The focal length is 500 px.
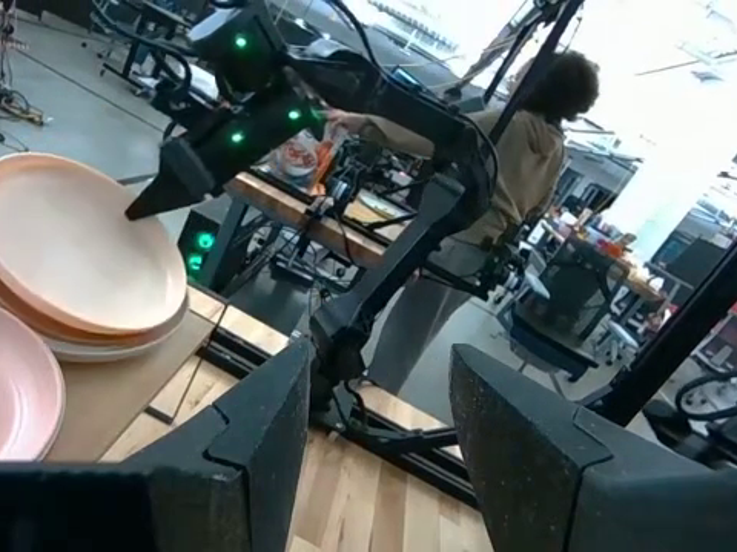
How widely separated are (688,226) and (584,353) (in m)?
2.653

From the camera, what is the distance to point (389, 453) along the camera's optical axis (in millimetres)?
749

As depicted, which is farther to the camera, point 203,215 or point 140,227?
point 203,215

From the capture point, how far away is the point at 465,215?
0.660m

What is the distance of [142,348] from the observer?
421mm

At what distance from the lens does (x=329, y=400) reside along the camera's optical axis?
0.735 meters

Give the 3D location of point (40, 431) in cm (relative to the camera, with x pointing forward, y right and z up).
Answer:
(27.9, -19.3, -9.2)

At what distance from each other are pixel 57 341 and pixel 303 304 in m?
2.407

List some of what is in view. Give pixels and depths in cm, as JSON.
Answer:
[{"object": "peach plate", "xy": [77, 244], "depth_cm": 45.8}]

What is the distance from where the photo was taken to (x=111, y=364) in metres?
0.414

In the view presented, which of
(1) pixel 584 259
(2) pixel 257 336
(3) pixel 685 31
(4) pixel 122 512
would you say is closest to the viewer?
(4) pixel 122 512

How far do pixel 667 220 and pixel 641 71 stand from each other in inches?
56.93

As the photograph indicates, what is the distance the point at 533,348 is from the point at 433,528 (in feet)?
9.159

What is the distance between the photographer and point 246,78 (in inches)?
17.36

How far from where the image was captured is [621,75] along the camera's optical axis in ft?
15.862

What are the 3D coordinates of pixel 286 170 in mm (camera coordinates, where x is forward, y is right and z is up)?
(2046, -343, 435)

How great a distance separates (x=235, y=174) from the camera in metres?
0.478

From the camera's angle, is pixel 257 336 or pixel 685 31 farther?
pixel 685 31
